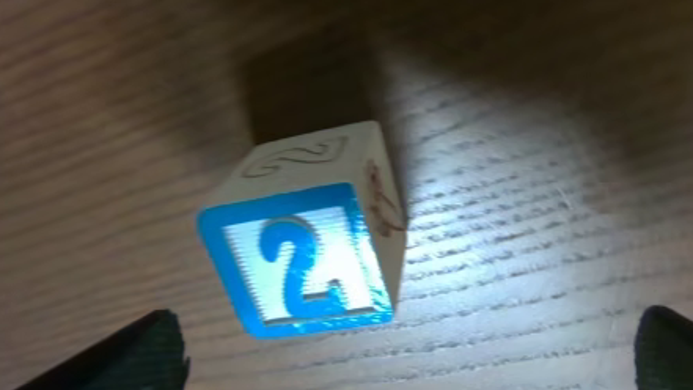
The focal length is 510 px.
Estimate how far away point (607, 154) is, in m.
0.107
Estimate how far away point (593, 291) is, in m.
0.121
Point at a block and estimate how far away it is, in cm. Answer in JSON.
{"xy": [300, 219], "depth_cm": 8.5}
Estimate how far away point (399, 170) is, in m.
0.114
